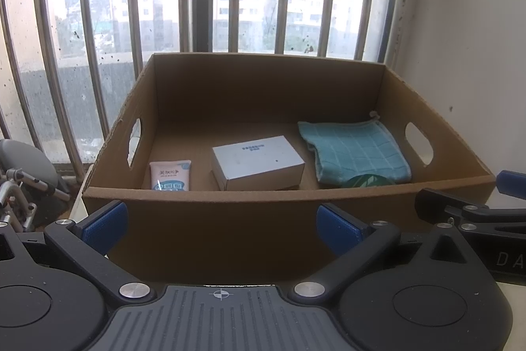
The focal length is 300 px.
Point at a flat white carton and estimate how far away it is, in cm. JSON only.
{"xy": [257, 161], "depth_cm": 33.5}
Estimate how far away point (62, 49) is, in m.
0.666
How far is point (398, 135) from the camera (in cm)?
38.6
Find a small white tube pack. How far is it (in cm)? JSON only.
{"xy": [169, 176], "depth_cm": 34.1}
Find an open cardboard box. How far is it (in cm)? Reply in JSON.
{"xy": [182, 218], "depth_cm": 19.2}
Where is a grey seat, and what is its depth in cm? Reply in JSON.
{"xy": [30, 159], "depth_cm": 64.8}
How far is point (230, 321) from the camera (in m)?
0.049
